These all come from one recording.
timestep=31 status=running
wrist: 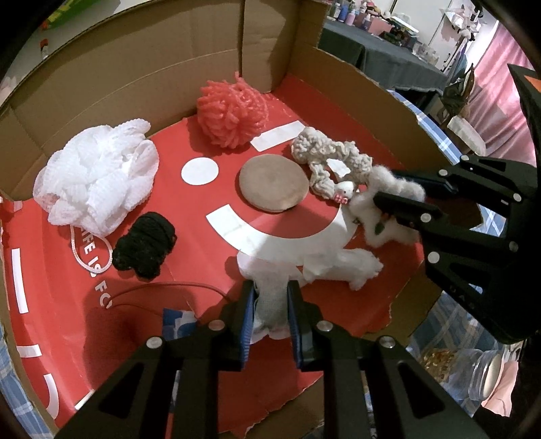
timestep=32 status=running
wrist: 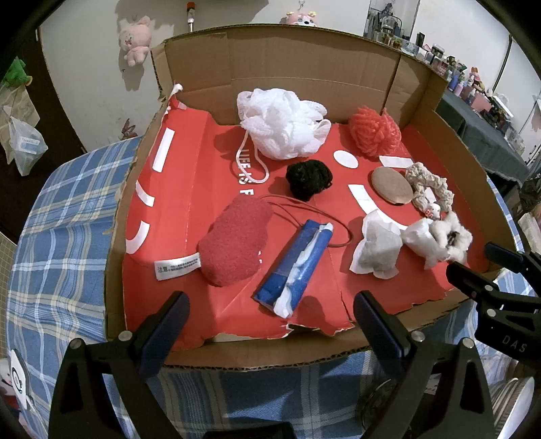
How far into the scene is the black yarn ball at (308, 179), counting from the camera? Approximately 0.165 m.
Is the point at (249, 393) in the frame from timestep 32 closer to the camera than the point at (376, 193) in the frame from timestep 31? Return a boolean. True
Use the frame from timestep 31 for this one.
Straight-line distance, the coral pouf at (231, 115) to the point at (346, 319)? Approximately 0.164 m.
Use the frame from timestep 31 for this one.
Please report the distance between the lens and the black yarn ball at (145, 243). Approximately 0.104 m.
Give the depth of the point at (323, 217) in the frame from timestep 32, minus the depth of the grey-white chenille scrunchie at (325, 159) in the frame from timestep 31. 0.029 m.
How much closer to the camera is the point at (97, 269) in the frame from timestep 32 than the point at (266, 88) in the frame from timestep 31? 0.057 m.
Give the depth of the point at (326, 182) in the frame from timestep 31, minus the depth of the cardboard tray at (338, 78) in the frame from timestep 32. -0.038 m.
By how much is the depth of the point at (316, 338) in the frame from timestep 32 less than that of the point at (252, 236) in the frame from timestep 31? 0.024 m.
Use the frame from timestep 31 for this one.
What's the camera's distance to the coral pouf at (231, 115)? Approximately 0.129 m.
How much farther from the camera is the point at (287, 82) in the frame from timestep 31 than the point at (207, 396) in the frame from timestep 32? 0.094 m.
